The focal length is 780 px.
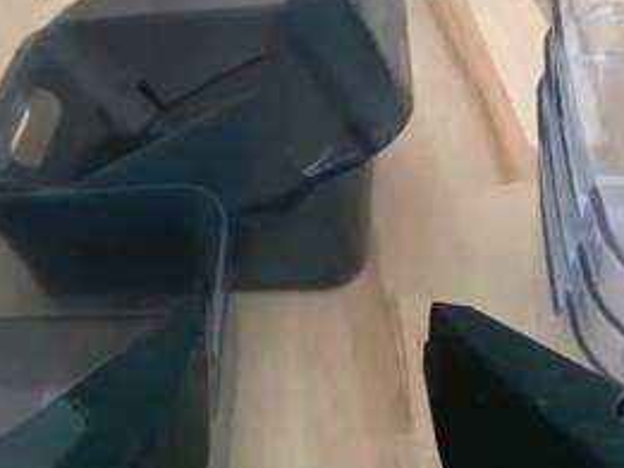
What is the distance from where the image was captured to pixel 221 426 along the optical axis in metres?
0.34

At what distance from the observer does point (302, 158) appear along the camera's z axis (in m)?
0.32

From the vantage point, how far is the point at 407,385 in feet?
1.15

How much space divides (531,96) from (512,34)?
6.8 centimetres

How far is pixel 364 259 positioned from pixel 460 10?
0.776 ft

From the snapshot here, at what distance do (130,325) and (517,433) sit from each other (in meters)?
0.32

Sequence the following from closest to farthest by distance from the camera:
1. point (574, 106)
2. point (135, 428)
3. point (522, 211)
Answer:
point (135, 428) < point (574, 106) < point (522, 211)

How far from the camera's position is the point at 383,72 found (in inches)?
11.74

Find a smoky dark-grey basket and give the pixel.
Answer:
(192, 118)

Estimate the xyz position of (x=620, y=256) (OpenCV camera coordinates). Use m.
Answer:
(0.074, 0.005, 0.192)

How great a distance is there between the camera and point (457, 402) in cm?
9.6

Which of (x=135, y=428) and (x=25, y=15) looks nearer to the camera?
(x=135, y=428)

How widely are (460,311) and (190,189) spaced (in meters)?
0.23

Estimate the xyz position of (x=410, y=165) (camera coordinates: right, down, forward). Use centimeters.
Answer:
(5.5, -3.9, 44.5)

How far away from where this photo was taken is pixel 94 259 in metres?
0.36

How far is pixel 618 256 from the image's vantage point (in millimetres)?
192

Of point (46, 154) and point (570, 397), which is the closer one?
point (570, 397)

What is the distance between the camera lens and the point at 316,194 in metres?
0.34
